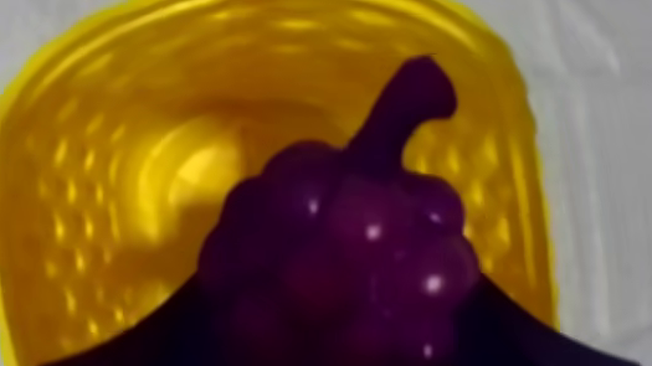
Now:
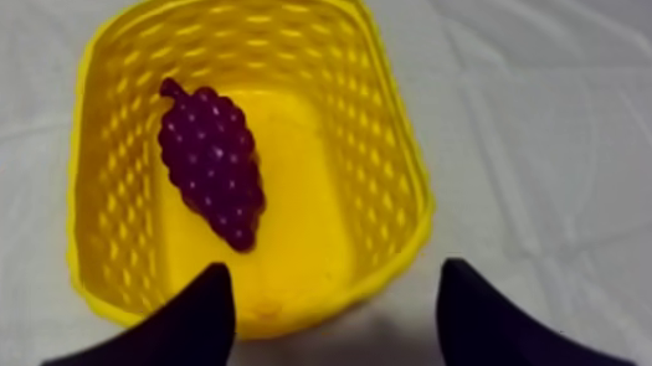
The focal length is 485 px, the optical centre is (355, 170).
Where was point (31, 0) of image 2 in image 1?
out of view
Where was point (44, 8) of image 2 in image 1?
out of view
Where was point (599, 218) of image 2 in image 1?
out of view
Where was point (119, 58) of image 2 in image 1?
[54, 108]
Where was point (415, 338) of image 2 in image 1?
out of view
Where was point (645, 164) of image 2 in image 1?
out of view
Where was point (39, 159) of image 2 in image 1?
out of view
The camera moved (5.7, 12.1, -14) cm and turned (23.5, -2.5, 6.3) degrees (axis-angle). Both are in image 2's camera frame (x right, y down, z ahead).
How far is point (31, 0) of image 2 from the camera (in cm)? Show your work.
Match in image 1: out of view, so can't triangulate
Depth: about 40.4 cm
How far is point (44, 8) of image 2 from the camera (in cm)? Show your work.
Match in image 1: out of view, so can't triangulate
Depth: about 40.0 cm
